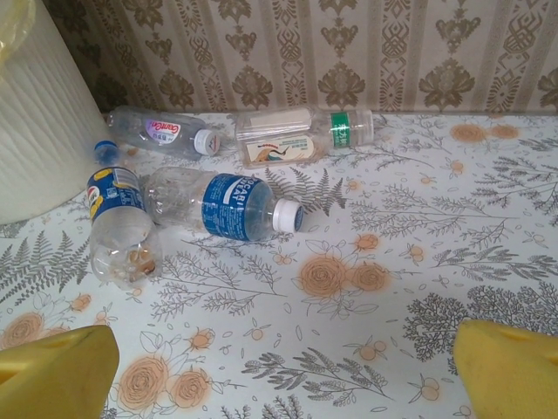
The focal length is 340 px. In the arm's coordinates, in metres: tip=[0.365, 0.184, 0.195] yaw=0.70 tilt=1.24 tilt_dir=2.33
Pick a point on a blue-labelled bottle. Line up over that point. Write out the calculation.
Blue-labelled bottle: at (237, 207)
Where the gripper would land: below the picture
Error right in the picture ≈ -0.060 m
Error up in the picture ≈ 0.181 m
Picture right, in the arm's axes = (cos(yaw), sin(yaw)) = (cos(0.70), sin(0.70)) = (0.765, 0.644)
Picture up, in the arm's axes = (-sin(yaw), cos(yaw)) = (-0.644, 0.765)
Move = error right * picture right + error up * picture up = -0.060 * (0.765, 0.644) + 0.181 * (-0.644, 0.765) = (-0.162, 0.100) m
Goal = tip + move = (0.365, 0.184) + (-0.162, 0.100) = (0.203, 0.284) m
Distance to move = sqrt((-0.162)^2 + 0.100^2) = 0.190 m
Lined up before the move (within 0.02 m)? 0.190 >= 0.02, so no
